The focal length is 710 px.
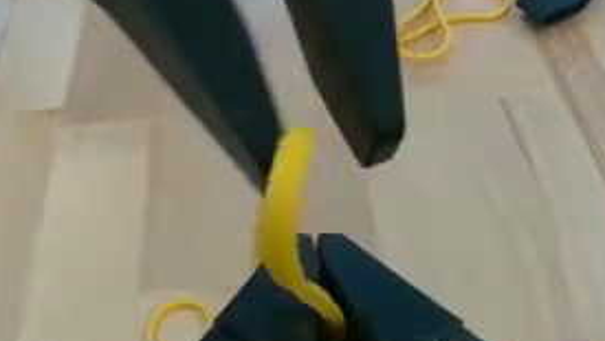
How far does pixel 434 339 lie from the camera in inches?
2.87

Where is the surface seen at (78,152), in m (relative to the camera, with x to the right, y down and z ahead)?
(-0.107, -0.008, 0.329)

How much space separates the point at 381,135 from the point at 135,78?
29.9 centimetres

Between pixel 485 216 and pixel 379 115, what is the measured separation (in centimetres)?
22.0

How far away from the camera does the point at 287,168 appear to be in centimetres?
7.7

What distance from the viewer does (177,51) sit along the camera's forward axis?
0.257 ft

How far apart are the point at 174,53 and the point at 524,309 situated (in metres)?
0.214

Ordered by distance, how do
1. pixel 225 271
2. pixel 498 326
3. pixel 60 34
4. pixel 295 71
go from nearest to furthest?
pixel 498 326 < pixel 225 271 < pixel 295 71 < pixel 60 34

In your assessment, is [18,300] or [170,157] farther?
[170,157]

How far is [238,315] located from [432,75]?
0.284 metres

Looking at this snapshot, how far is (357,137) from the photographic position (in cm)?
8.5

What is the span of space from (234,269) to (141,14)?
0.210m

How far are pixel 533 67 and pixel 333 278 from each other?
28.3 cm

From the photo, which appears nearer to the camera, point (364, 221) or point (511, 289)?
point (511, 289)

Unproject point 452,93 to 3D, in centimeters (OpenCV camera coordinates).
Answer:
(6.8, -3.6, 33.7)

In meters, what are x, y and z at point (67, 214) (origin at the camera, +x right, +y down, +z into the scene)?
(-0.103, 0.019, 0.305)

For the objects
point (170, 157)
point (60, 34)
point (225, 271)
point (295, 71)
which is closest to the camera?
point (225, 271)

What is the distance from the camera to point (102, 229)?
0.298 metres

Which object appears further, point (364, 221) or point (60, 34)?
point (60, 34)

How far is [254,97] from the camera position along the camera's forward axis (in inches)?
3.09

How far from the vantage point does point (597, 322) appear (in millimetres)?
257

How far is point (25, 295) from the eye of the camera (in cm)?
27.8

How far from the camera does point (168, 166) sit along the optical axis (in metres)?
0.319
